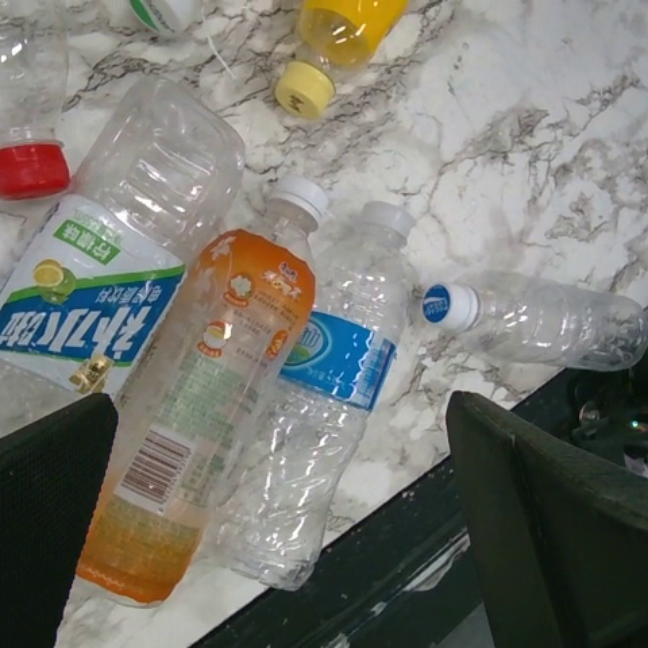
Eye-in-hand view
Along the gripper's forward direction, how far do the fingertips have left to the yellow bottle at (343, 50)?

Estimated 24.6 centimetres.

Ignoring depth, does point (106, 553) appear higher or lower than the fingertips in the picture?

Point (106, 553) is lower in the picture.

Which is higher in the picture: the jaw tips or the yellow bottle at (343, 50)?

In the picture, the yellow bottle at (343, 50) appears higher than the jaw tips.

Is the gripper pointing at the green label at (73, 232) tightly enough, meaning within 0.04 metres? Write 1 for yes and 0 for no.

0

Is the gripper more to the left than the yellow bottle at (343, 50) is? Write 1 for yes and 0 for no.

1

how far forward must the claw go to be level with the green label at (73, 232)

9.7 centimetres more.

